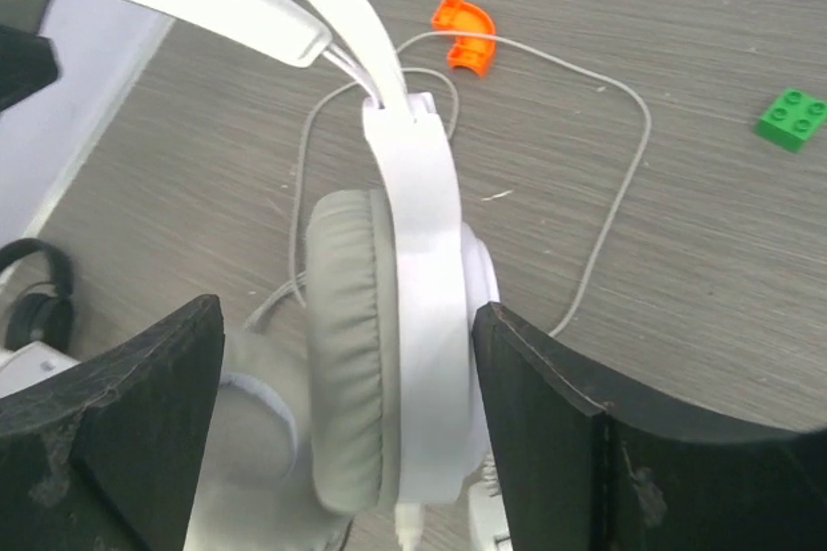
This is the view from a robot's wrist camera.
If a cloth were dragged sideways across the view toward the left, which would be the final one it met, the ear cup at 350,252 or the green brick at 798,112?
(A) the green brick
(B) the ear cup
B
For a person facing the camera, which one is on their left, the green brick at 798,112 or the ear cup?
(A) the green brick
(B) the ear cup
A
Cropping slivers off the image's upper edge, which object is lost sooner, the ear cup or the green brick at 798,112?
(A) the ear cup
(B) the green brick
B
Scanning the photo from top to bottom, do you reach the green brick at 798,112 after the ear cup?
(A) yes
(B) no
B
